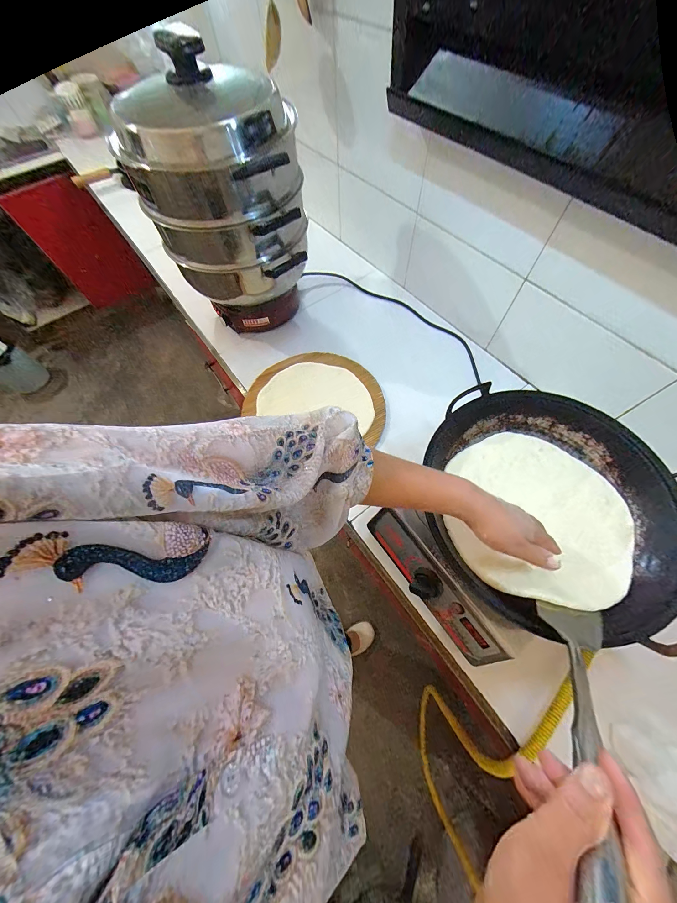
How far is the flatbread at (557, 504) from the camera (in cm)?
46.0
